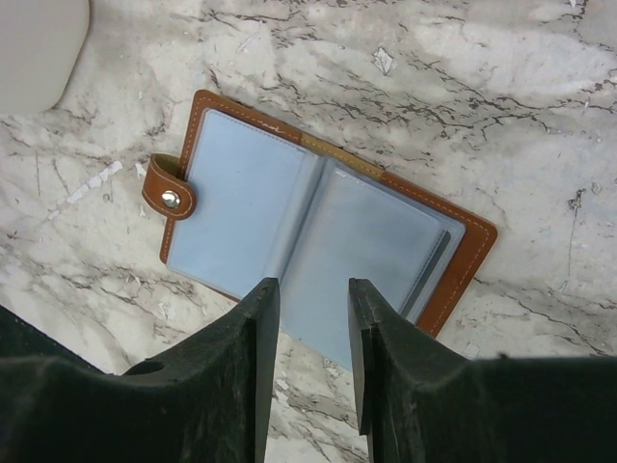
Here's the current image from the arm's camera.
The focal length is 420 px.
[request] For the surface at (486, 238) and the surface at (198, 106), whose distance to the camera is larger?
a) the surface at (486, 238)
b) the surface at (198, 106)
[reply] b
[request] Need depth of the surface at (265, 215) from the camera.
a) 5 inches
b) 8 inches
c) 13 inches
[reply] b
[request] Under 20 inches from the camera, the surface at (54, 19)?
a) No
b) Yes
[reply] b
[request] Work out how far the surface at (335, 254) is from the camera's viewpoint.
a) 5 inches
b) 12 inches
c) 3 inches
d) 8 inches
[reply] d
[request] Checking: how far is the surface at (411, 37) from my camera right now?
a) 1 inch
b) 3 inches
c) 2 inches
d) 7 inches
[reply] d
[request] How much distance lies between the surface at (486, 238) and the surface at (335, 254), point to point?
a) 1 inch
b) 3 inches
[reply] b
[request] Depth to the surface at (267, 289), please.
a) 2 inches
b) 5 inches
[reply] b
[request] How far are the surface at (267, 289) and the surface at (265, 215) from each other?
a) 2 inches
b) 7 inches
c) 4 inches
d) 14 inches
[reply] c
